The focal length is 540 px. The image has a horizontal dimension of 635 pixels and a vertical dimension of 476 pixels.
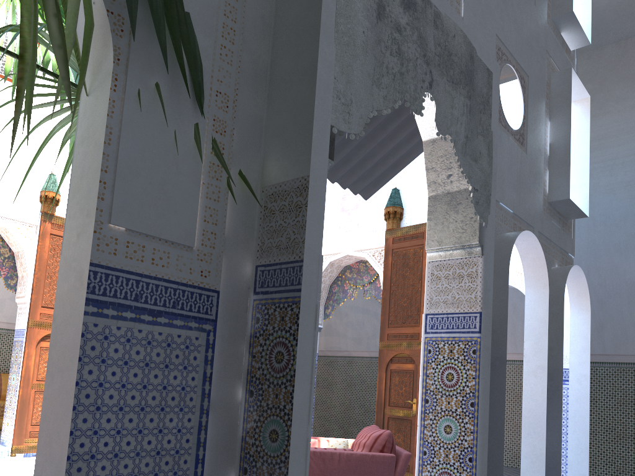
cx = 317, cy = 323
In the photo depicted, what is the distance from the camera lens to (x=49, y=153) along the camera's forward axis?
578 cm

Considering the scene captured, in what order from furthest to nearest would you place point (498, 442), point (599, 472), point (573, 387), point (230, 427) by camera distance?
1. point (599, 472)
2. point (573, 387)
3. point (498, 442)
4. point (230, 427)

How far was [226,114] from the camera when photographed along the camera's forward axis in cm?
165

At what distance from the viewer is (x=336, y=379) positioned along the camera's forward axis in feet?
28.5

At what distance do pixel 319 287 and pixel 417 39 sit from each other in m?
1.08

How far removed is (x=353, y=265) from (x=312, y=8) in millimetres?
4469

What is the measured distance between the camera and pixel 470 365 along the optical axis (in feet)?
7.73

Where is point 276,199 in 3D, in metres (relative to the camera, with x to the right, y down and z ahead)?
(-0.13, -0.39, 1.70)

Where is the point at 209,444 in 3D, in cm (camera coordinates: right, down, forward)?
(-32, 35, 160)

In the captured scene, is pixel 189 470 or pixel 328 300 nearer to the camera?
pixel 189 470

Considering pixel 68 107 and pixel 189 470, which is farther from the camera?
pixel 68 107

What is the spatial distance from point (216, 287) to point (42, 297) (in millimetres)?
4776

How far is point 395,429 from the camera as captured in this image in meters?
5.11

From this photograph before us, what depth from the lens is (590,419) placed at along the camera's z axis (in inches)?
244

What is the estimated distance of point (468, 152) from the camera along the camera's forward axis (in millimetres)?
2268

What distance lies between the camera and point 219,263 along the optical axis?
162 centimetres

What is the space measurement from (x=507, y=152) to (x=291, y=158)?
6.97ft

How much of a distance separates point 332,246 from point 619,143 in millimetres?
3625

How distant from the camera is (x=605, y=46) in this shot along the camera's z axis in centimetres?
662

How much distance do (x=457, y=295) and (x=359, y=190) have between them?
118 centimetres

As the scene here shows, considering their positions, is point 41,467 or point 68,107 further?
point 68,107

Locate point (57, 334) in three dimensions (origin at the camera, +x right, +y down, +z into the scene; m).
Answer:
(-0.58, 0.02, 1.22)

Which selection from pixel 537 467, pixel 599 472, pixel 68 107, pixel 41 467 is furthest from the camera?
pixel 599 472
